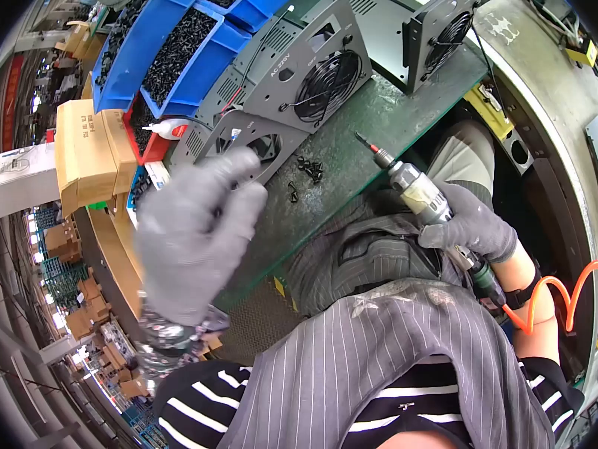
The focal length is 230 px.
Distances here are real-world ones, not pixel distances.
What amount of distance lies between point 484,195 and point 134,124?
75.6 centimetres

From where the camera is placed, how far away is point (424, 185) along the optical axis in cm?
22.5

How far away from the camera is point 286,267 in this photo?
0.517 metres

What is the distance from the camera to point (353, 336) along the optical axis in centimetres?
21.0

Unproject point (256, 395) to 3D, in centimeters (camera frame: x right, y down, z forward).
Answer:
(-3.7, 14.8, 15.8)

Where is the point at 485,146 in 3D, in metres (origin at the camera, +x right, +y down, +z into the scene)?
(0.379, -0.162, 0.334)

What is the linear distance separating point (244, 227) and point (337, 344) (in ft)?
0.485

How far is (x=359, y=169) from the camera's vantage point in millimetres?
277

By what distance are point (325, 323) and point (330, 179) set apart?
17.7 cm

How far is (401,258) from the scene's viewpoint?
0.327m

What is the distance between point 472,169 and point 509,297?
10.04 inches

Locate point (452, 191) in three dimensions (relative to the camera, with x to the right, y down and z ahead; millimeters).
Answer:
(176, -39, 219)

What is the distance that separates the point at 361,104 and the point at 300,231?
0.196m

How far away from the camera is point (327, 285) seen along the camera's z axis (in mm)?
387

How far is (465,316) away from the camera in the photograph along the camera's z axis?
182mm

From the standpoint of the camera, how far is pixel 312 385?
0.164m

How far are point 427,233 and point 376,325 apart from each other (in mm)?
108

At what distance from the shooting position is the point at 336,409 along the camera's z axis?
14.5 cm
